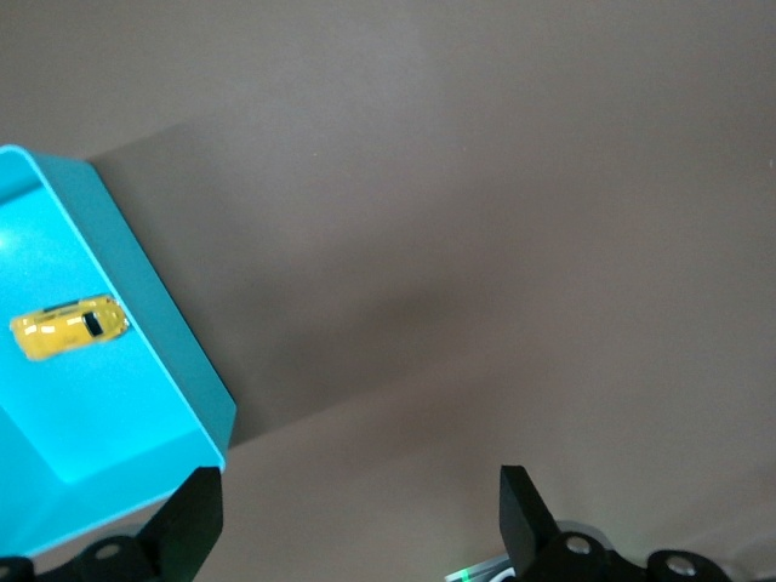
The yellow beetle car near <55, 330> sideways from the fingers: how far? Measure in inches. Left by 12.5 inches
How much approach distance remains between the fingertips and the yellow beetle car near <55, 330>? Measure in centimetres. 29.0 centimetres
